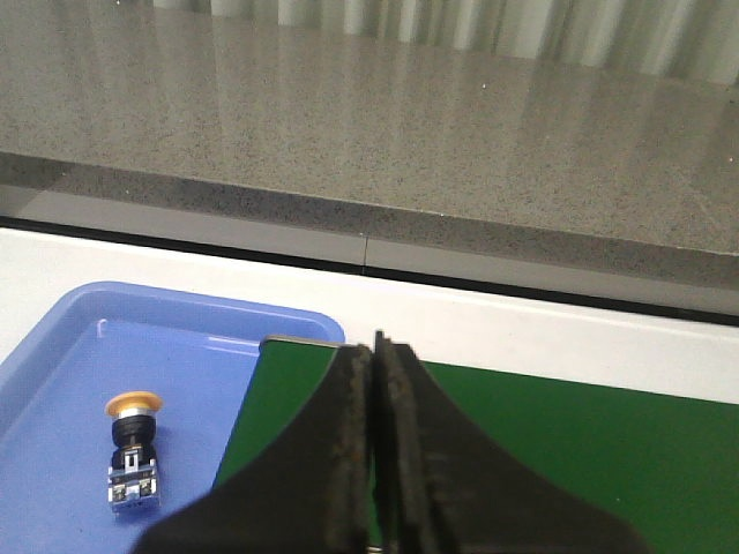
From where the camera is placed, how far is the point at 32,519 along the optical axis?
0.380 m

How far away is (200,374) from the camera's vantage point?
49.8 cm

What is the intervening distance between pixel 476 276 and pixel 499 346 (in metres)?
0.094

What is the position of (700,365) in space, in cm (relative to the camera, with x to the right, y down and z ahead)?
(32.8, 11.3, 56.7)

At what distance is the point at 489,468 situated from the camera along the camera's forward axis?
7.1 centimetres

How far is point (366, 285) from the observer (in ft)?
2.049

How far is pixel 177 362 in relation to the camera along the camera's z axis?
0.506m

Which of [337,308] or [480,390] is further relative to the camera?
[337,308]

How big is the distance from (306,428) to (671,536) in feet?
1.172

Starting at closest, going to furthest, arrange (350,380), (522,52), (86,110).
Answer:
(350,380) < (86,110) < (522,52)

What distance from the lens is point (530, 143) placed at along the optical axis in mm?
750

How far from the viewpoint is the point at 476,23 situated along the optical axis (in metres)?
1.042

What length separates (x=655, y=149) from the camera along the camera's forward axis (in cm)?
77.5

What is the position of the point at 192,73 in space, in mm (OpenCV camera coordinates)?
(-263, -263, 840)

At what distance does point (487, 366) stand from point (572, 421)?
0.135 m

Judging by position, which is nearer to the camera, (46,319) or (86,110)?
(46,319)

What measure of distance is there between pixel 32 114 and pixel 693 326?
788mm

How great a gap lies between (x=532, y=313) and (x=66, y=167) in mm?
516

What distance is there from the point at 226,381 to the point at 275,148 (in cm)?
29.2

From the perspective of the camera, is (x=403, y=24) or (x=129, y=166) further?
(x=403, y=24)

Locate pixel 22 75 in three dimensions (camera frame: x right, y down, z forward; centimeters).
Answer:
(-47.0, -23.7, 77.1)

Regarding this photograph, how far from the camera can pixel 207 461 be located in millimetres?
429

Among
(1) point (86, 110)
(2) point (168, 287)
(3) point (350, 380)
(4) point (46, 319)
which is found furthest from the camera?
(1) point (86, 110)
